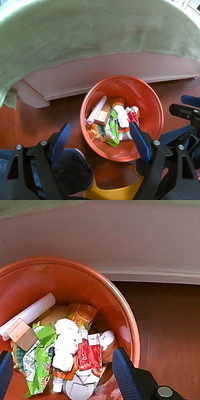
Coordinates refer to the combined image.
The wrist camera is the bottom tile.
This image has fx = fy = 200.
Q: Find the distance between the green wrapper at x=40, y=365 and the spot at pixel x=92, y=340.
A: roughly 95 millimeters
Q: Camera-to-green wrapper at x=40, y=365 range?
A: roughly 310 millimeters
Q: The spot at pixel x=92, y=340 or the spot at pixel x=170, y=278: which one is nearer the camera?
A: the spot at pixel x=92, y=340
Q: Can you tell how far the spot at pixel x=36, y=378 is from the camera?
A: roughly 305 millimeters
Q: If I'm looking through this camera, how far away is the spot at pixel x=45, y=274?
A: roughly 284 millimeters
